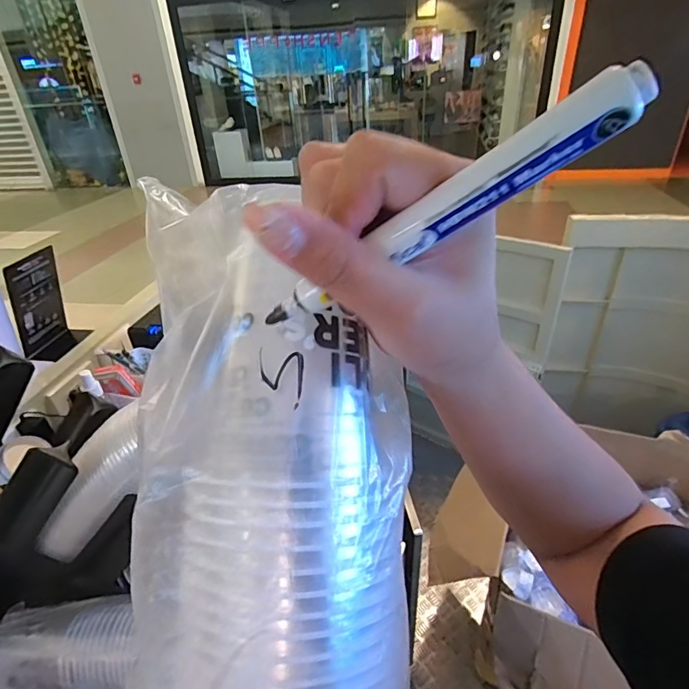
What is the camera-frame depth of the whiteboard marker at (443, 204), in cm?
14.0
